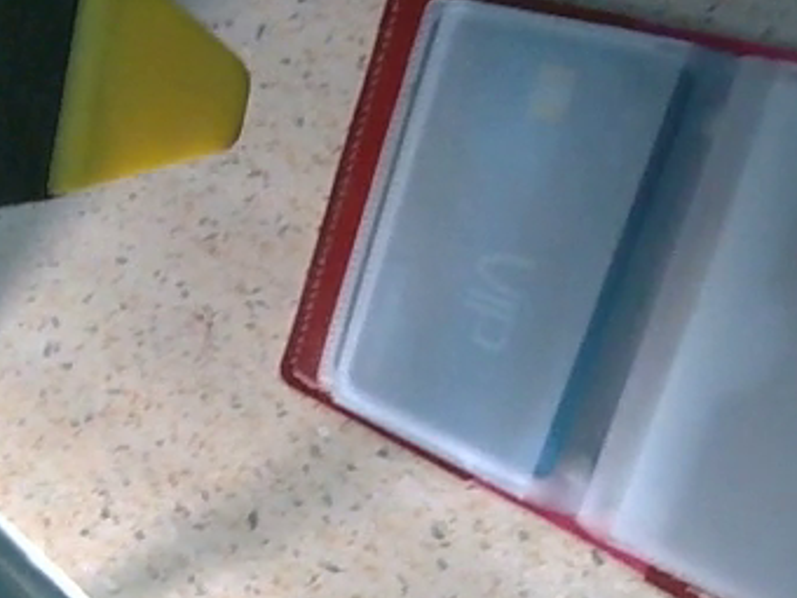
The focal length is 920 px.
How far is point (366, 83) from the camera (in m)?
0.22
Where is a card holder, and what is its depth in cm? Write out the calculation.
Pixel: (730, 301)
Opposite edges: (647, 574), (795, 55)
Size in pixels = sqrt((795 - 647)^2 + (574 - 55)^2) = 540 px
Actual size ≈ 10.1 cm
Distance = focal length * actual size / size in pixels = 920 * 10.1 / 540 = 17.2 cm
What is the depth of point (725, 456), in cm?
16.9
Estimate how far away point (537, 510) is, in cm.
19.8
